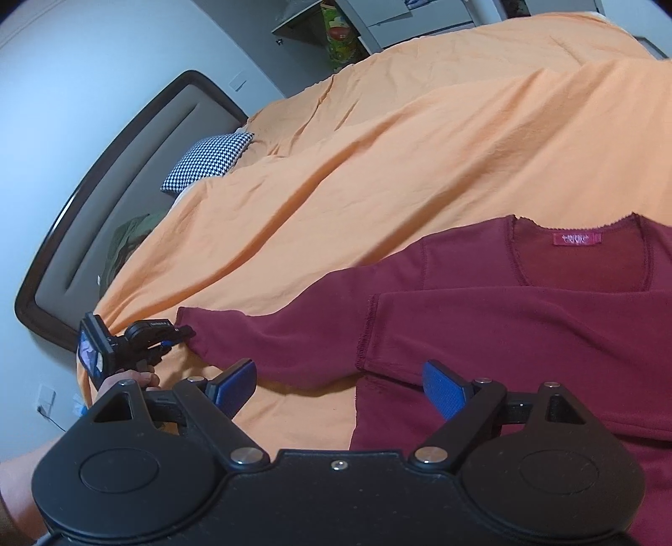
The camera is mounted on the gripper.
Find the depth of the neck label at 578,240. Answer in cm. 26.3 centimeters.
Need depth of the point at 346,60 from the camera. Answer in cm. 264.0 centimeters.
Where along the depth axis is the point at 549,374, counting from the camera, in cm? 22.3 centimeters.
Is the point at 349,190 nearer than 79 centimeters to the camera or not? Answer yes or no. Yes.
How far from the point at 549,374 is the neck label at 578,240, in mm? 148 millimeters.
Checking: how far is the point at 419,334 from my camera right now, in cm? 31.1 centimeters.
